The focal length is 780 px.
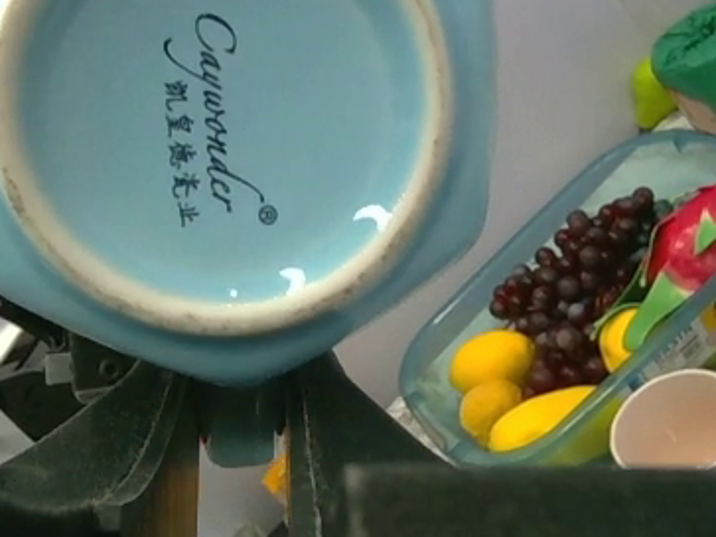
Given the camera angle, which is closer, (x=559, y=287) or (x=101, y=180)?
(x=101, y=180)

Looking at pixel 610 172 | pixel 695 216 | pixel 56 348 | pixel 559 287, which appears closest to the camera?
pixel 56 348

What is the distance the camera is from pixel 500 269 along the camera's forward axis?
0.810m

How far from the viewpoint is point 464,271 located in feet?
3.051

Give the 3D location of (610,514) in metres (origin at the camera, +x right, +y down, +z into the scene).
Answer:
(0.011, 0.010, 0.034)

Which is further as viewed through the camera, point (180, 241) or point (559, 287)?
point (559, 287)

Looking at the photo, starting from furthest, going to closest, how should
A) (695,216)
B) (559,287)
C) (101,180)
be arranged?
1. (559,287)
2. (695,216)
3. (101,180)

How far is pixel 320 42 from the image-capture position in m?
0.077

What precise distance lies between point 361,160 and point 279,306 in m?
0.017

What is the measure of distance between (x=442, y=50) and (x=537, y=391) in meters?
0.644

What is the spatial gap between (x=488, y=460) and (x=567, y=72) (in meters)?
0.515

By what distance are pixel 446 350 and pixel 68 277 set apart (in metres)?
0.747

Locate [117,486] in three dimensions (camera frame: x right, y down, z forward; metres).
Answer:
(-0.022, 0.020, 0.069)

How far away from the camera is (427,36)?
7.7cm

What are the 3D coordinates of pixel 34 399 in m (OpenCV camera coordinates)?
(-0.152, 0.062, 0.353)

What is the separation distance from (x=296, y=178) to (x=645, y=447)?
0.534 meters

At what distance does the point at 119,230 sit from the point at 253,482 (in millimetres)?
863

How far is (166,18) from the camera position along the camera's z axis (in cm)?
7.4

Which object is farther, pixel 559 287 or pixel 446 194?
pixel 559 287

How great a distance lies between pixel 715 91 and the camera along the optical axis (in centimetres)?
78.8

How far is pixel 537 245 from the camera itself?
2.706 ft

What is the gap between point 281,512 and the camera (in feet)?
3.001

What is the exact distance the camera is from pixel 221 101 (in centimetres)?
7.7
